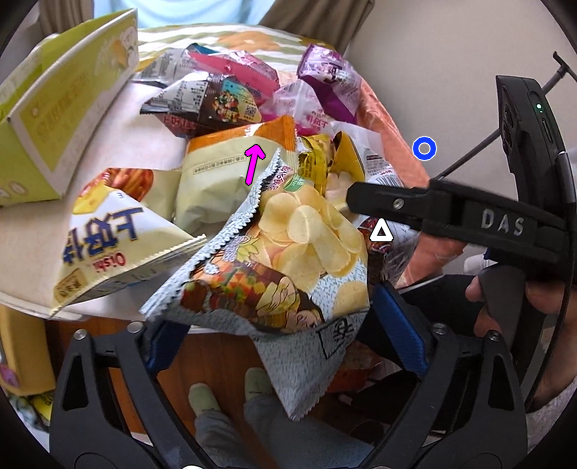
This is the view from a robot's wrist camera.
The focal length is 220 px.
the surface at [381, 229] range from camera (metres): 0.105
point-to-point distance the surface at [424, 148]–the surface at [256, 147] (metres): 0.767
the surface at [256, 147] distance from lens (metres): 0.166
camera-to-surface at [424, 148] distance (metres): 0.679
